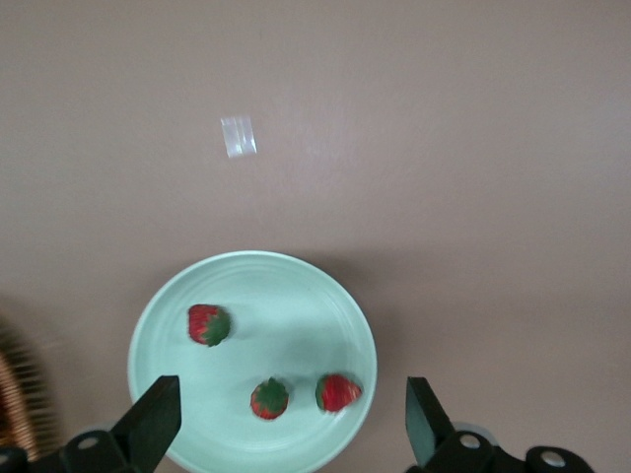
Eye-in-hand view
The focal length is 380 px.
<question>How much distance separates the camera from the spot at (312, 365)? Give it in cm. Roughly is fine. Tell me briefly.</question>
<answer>Around 33 cm.</answer>
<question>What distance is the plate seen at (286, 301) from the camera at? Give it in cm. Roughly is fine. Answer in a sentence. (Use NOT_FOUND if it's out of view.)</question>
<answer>Its depth is about 32 cm.</answer>
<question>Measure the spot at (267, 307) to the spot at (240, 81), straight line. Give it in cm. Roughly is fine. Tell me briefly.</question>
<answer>Just about 19 cm.</answer>
